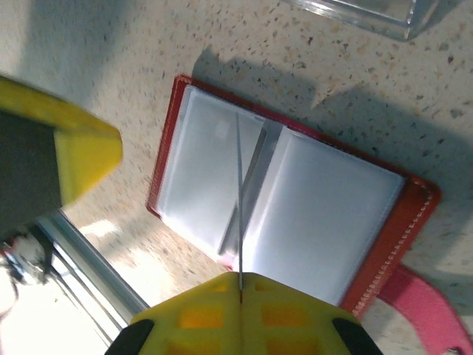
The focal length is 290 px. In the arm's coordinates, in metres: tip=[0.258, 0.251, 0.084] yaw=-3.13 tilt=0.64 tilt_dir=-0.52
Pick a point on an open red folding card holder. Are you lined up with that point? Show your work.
Open red folding card holder: pixel (325, 200)
Where the gripper would land if it went straight down: (310, 232)
Offset right in the image ≈ 0.007 m
Offset up in the image ≈ 0.017 m
Image right, in the arm's axes = (cos(yaw), sin(yaw)) = (cos(-3.13), sin(-3.13)) = (-1.000, -0.012)
Image up, in the arm's axes = (-sin(yaw), cos(yaw)) = (0.012, -1.000)
Move = offset right × image right + offset up × image up = 0.007 × (-1.000, -0.012) + 0.017 × (0.012, -1.000) = (-0.007, -0.017) m
Goal = tip + move = (0.258, 0.251) + (-0.007, -0.017) = (0.251, 0.234) m
Distance to move = √((-0.007)² + (-0.017)²) = 0.018 m
Lined up (within 0.02 m)? 0.018 < 0.02, so yes
